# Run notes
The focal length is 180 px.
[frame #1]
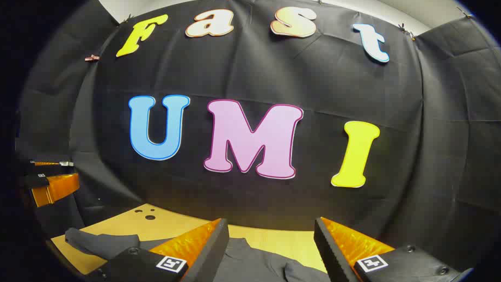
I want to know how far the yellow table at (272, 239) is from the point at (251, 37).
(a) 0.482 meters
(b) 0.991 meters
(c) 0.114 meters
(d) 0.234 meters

b

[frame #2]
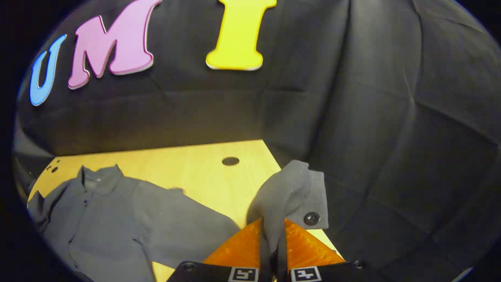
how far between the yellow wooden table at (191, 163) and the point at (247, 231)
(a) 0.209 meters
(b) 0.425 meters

b

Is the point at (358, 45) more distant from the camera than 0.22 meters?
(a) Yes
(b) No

a

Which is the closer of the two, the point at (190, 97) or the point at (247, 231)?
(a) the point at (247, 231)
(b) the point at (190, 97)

a

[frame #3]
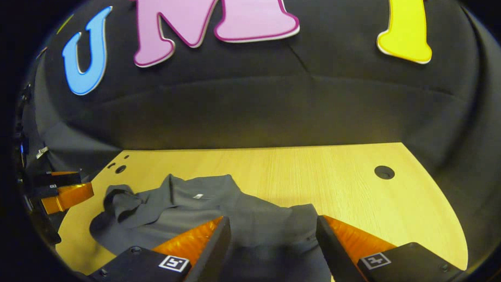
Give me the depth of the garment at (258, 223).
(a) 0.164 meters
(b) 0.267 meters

b

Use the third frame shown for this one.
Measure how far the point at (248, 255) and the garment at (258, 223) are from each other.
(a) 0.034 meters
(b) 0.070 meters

b

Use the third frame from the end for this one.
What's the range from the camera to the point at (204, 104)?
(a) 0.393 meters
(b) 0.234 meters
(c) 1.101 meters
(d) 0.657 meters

d

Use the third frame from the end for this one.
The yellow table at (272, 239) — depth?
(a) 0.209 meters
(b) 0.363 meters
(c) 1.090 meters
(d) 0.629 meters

d

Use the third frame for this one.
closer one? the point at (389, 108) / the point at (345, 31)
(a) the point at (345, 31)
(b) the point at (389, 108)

a

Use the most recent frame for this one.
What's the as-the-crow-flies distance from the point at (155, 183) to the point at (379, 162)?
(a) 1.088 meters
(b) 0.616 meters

b

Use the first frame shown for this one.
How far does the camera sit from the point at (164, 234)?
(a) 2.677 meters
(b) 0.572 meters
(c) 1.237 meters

b

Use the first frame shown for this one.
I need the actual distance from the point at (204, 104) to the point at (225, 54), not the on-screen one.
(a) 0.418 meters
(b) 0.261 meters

b

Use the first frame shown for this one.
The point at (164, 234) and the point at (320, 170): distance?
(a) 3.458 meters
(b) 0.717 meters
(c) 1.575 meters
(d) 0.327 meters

b

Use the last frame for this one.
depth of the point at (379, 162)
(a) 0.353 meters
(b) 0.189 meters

a

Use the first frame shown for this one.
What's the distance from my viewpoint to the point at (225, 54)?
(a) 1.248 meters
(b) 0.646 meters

b

